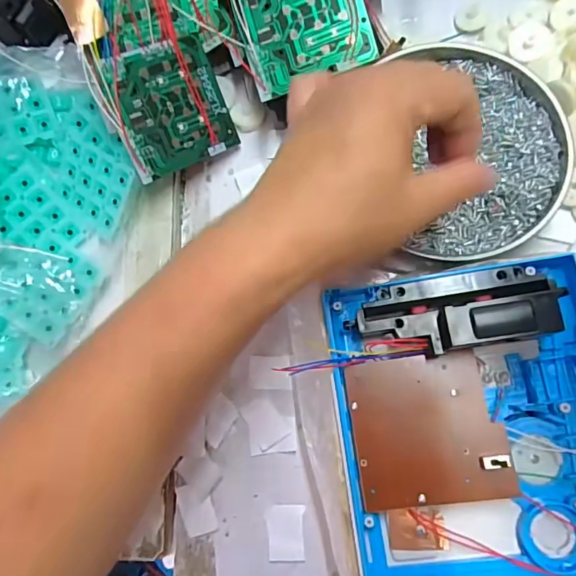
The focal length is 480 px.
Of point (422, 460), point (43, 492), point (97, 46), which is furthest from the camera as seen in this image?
point (97, 46)

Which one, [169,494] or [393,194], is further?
[169,494]

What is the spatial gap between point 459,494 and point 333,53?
25.2cm

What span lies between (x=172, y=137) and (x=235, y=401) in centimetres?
17.1

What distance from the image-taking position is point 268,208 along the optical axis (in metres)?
0.194

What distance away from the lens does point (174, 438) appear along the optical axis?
205mm

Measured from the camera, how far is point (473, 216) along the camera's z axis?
11.55 inches

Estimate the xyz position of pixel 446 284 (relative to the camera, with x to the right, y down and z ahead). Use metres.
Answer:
(0.090, -0.002, 0.271)

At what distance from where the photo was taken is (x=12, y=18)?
344 mm

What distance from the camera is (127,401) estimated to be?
0.594 ft

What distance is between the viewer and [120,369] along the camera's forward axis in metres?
0.183

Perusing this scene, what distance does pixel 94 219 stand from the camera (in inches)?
12.57

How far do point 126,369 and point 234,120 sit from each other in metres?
0.208

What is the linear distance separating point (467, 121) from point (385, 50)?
11.4 centimetres

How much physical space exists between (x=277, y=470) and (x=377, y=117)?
0.206 m

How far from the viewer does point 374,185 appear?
19.6 cm

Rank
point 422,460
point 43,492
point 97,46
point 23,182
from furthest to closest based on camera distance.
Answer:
1. point 23,182
2. point 97,46
3. point 422,460
4. point 43,492

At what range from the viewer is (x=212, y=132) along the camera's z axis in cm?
31.4

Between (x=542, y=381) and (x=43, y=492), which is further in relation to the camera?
(x=542, y=381)

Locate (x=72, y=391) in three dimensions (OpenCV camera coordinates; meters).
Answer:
(-0.083, 0.040, 0.185)

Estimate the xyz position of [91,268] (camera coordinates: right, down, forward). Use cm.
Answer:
(-12.7, -1.2, 31.0)

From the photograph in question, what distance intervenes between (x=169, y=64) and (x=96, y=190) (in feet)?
0.304

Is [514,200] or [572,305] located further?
[514,200]
